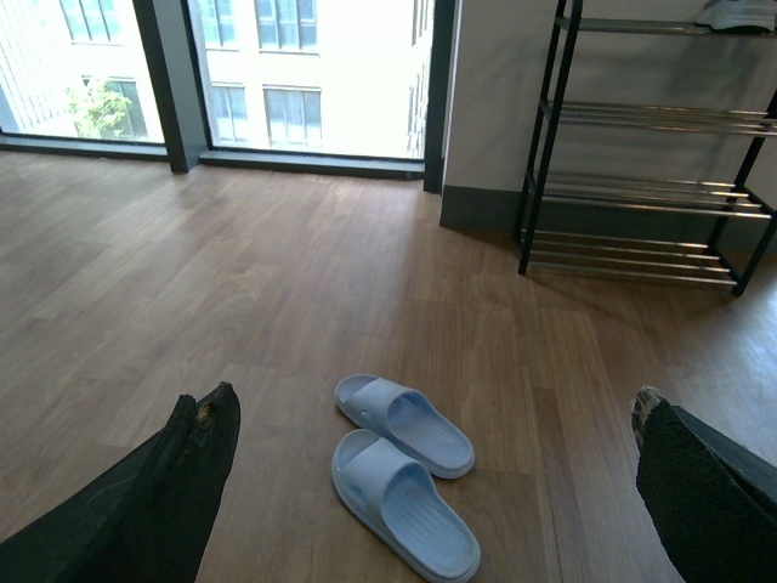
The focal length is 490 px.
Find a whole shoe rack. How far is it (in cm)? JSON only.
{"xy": [695, 261], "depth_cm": 112.9}
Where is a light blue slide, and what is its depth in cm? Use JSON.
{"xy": [384, 486], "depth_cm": 57.7}
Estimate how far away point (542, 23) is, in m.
1.024
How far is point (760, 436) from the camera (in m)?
0.701
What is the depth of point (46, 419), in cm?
71.7
